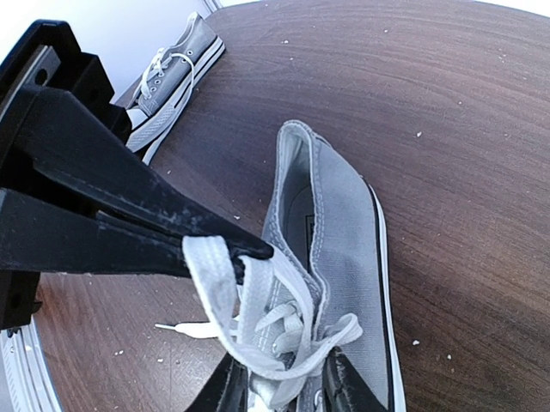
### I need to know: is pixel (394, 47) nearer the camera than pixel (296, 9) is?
Yes

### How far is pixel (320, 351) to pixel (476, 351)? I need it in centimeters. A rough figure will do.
11 cm

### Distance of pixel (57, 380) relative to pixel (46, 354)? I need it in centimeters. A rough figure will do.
5 cm

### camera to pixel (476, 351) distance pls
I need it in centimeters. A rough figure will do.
12 cm

